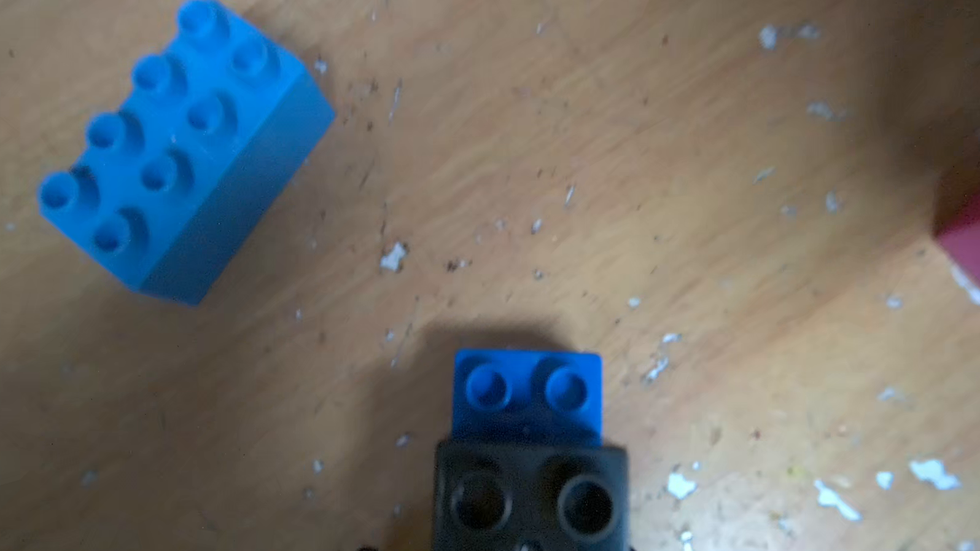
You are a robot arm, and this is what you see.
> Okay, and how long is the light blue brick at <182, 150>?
Approximately 5.9 centimetres.
